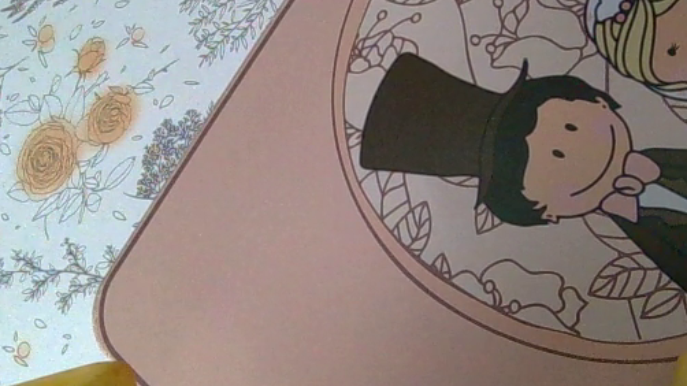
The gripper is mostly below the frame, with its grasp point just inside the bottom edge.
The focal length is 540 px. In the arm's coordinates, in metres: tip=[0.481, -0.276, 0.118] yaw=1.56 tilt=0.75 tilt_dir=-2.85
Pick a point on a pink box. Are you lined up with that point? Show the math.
Pink box: at (293, 312)
Spot straight below the gripper: (421, 377)
Offset right in the image ≈ -0.029 m
Offset up in the image ≈ 0.013 m
Image right, in the arm's axes = (cos(yaw), sin(yaw)) = (cos(1.56), sin(1.56)) = (0.011, 1.000)
Image up, in the arm's axes = (-sin(yaw), cos(yaw)) = (-1.000, 0.011)
Move = offset right × image right + offset up × image up = -0.029 × (0.011, 1.000) + 0.013 × (-1.000, 0.011) = (-0.013, -0.029) m
Target = tip + move = (0.481, -0.276) + (-0.013, -0.029) = (0.468, -0.305) m
Distance to move = √((-0.013)² + (-0.029)²) = 0.032 m
Lined up (within 0.02 m)? 0.032 ≥ 0.02, so no
